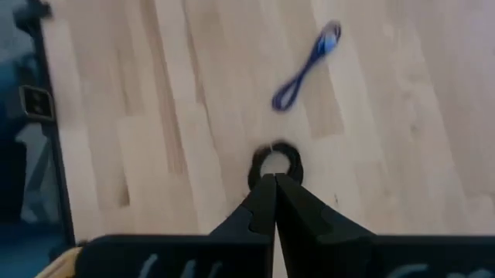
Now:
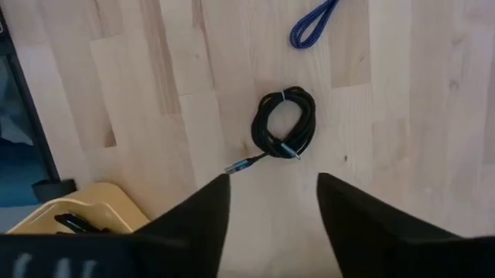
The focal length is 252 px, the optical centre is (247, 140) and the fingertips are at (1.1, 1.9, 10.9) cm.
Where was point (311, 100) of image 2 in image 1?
[295, 149]
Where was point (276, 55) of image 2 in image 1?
[263, 119]
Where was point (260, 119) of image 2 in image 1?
[254, 170]
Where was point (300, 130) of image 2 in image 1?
[290, 177]
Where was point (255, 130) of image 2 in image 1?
[251, 181]
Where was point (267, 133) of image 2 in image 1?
[261, 182]
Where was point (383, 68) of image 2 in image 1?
[352, 120]
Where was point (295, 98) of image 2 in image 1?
[281, 149]
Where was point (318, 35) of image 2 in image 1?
[294, 98]
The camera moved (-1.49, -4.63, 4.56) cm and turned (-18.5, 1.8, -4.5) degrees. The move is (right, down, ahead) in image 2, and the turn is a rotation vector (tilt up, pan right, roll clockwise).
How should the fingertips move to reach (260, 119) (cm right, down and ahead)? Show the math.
In image 1: (254, 170)
Lens distortion: small
Corrected for the turn = (254, 170) rotated by (18.5, -1.8, 4.5) degrees = (247, 88)
Disparity in y = 88 - 119 = -31 px
Pixels from centre = 88 - 140 = -52 px
Depth = (focal length * move down - pixels from centre * move ahead) / disparity = (252 * (-4.63) - (-52) * 4.56) / (-31) = (-1166.76 - (-237.12)) / (-31) = -929.64 / (-31) = 30.0 cm
Right of the camera = (x - centre x) * depth / focal length = (260 - 247) * 30.0 / 252 = 1.5 cm
Down from the camera = (y - centre y) * depth / focal length = (119 - 140) * 30.0 / 252 = -2.5 cm
From the fingertips = (right, down, depth) - fingertips = (1.5, -2.5, 30.0) - (1.1, 1.9, 10.9) = (0.4, -4.4, 19.1) cm
Is that point where the fingertips would close? no
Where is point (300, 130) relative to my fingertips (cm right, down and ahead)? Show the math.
In image 1: (290, 177)
Lens distortion: small
Corrected for the turn = (290, 177) rotated by (18.5, -1.8, 4.5) degrees = (282, 98)
Disparity in y = 98 - 130 = -32 px
Pixels from centre = 98 - 140 = -42 px
Depth = (focal length * move down - pixels from centre * move ahead) / disparity = (252 * (-4.63) - (-42) * 4.56) / (-32) = (-1166.76 - (-191.52)) / (-32) = -975.24 / (-32) = 30.5 cm
Right of the camera = (x - centre x) * depth / focal length = (300 - 247) * 30.5 / 252 = 6.4 cm
Down from the camera = (y - centre y) * depth / focal length = (130 - 140) * 30.5 / 252 = -1.2 cm
From the fingertips = (right, down, depth) - fingertips = (6.4, -1.2, 30.5) - (1.1, 1.9, 10.9) = (5.3, -3.1, 19.6) cm
Is that point where the fingertips would close? no
